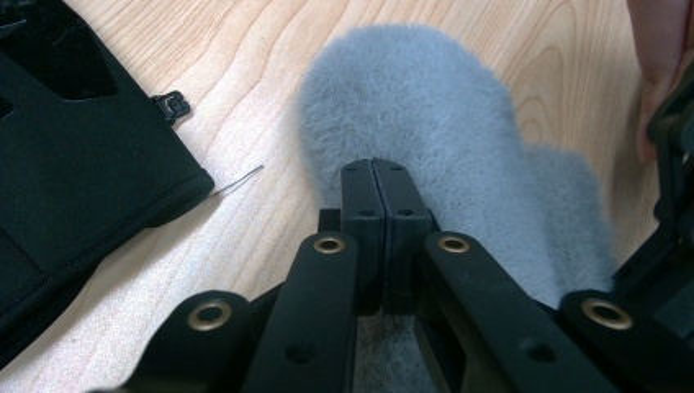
The mitten at 426,105 has a depth from the camera of 121 mm.
Along the camera's viewing axis, the black glove at 66,148 is 110 mm out.
The distance between the lens and the spot at 375,77 is 127 mm.
The camera's distance to the spot at 210,239 comes out to 119 mm.
